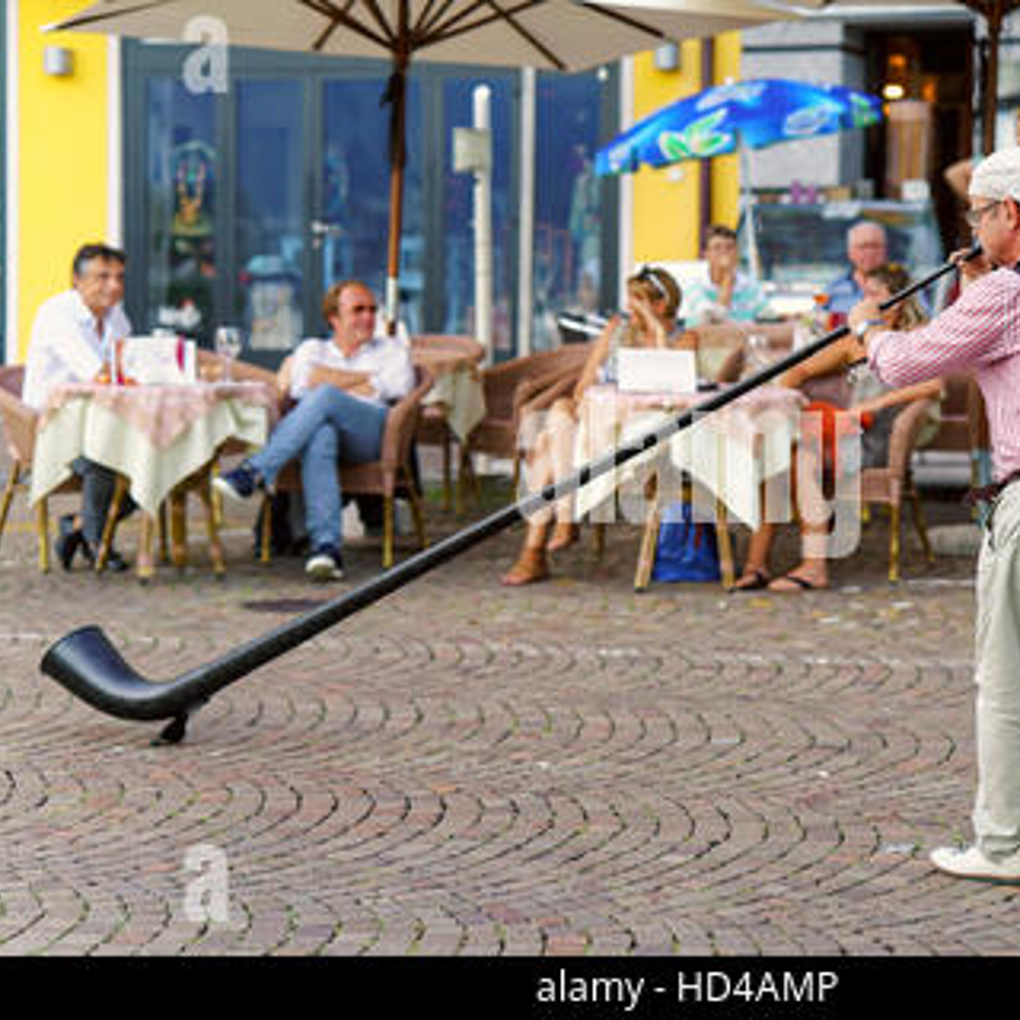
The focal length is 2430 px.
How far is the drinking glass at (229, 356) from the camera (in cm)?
1098.0
